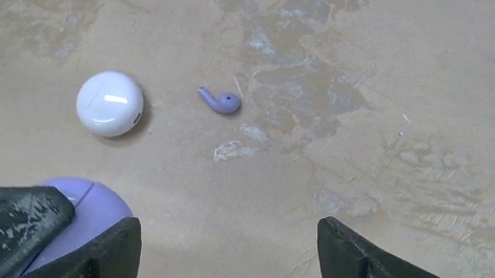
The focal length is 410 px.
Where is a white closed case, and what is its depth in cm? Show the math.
Location: (109, 103)
Endpoints: (83, 83), (136, 123)
Apparent size = √((136 - 83)² + (123 - 83)²) = 66 px
Physical size ≈ 4.9 cm
Distance from the camera = focal length · physical size / apparent size = 410 · 4.9 / 66 = 30.4 cm
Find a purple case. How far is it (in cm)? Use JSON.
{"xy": [80, 211], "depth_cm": 14.4}
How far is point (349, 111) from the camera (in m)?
0.30
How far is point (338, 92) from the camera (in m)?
0.30
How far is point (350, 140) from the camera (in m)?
0.29
